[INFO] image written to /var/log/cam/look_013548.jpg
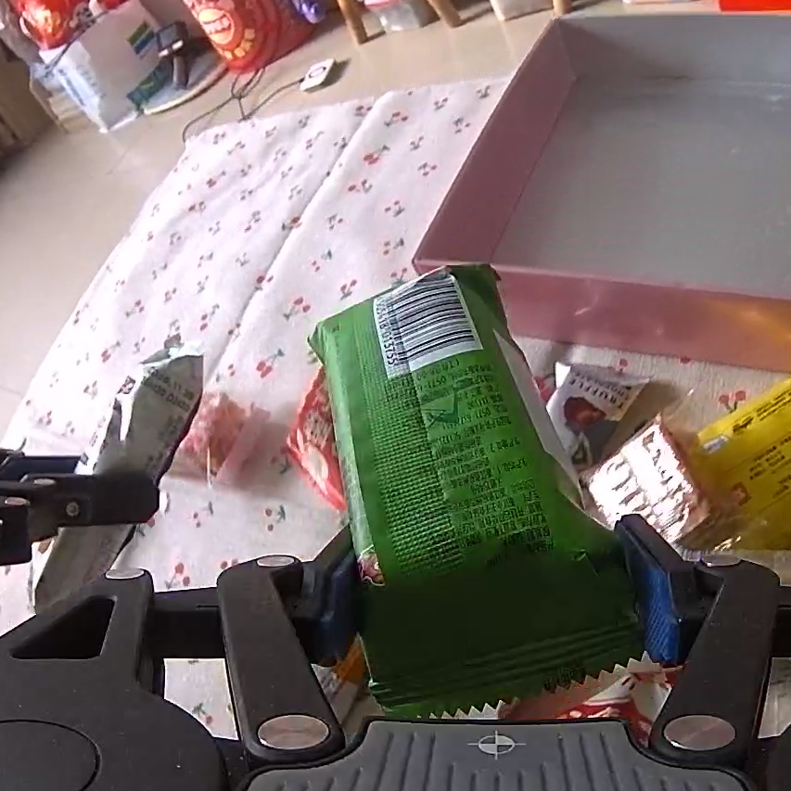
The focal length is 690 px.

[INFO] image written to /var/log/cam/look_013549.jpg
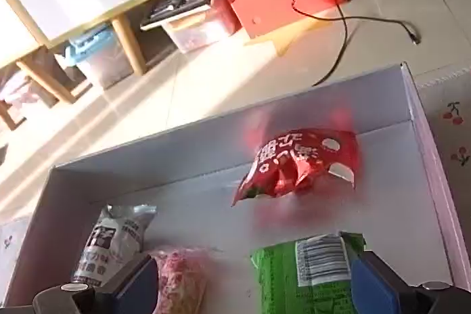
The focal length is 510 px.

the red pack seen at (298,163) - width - 36 mm
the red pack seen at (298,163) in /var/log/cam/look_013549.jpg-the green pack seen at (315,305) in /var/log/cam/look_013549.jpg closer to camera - the green pack
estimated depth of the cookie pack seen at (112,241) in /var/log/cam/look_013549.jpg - 286 mm
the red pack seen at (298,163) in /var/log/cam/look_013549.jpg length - 63 mm
